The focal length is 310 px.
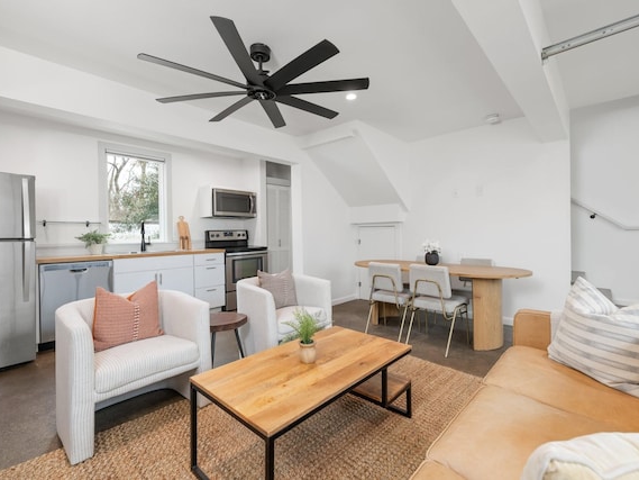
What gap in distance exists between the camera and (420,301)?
323 centimetres

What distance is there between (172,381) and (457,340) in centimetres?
281

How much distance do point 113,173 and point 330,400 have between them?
4.15m

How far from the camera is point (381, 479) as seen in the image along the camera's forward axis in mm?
1479

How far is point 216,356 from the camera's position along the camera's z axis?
2.97 m

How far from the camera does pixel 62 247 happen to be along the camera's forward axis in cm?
363

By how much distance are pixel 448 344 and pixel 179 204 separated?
3977 millimetres

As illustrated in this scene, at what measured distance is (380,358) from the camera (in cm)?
182

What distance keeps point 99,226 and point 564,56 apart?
202 inches

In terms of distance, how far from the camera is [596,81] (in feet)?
9.95

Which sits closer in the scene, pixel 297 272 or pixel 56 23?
pixel 56 23

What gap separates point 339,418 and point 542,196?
11.6ft

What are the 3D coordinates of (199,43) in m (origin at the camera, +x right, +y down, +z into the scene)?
(-0.90, -1.48, 2.38)

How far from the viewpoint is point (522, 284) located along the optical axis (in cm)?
387

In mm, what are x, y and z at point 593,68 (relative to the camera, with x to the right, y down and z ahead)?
(2492, -1562, 2792)

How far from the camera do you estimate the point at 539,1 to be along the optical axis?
199 centimetres

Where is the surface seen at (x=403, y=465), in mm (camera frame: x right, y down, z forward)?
(422, 1126, 1553)

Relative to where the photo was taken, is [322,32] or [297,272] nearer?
[322,32]

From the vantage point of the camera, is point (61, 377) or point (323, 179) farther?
point (323, 179)

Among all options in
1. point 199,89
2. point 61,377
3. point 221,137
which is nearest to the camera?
point 61,377

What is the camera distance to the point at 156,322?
2277mm

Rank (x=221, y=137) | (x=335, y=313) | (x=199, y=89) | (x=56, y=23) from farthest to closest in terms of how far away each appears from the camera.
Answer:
(x=335, y=313) > (x=221, y=137) > (x=199, y=89) > (x=56, y=23)

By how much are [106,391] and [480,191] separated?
443 cm
